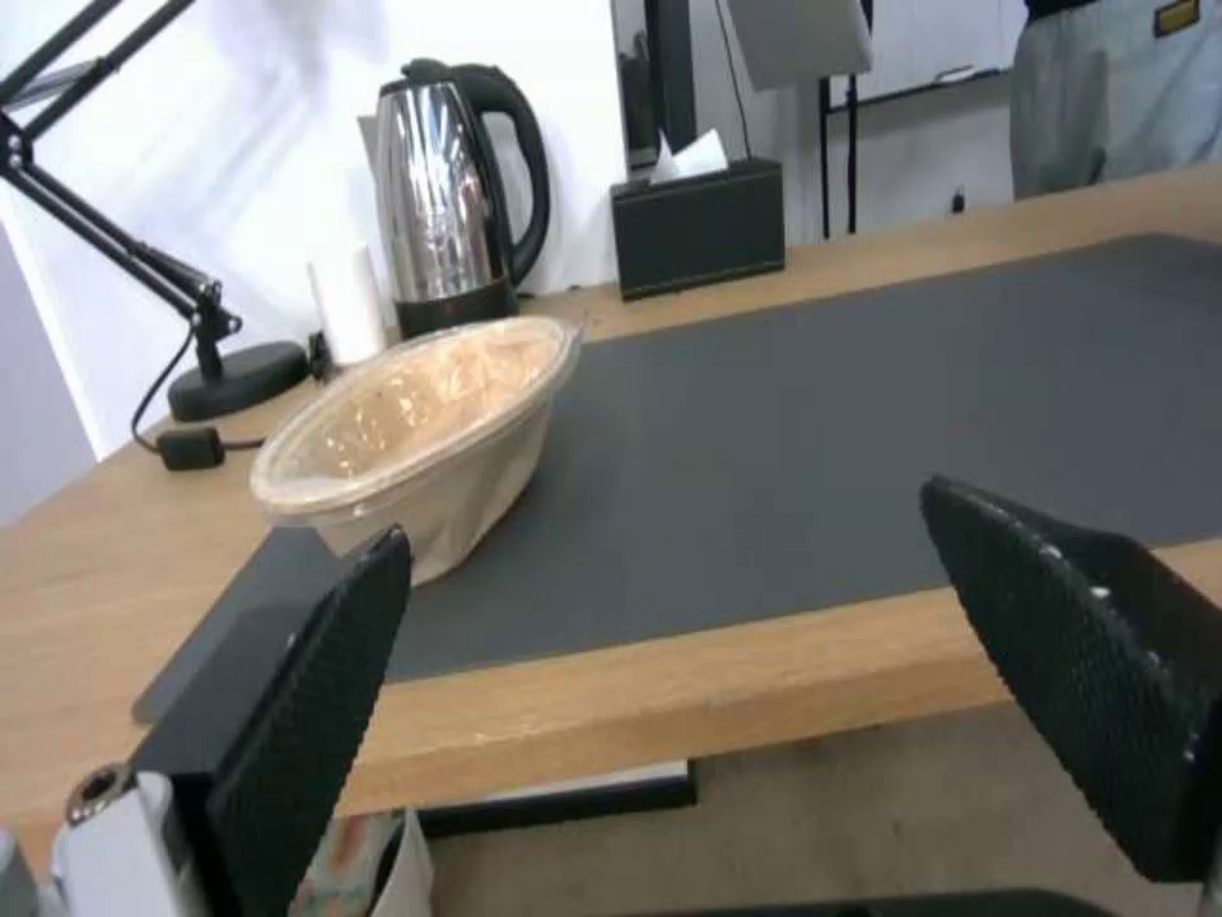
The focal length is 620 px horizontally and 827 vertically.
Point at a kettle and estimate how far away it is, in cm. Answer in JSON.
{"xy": [456, 263], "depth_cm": 71.1}
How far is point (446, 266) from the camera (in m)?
0.707
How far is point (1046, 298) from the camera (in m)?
0.504
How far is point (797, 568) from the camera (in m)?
0.276
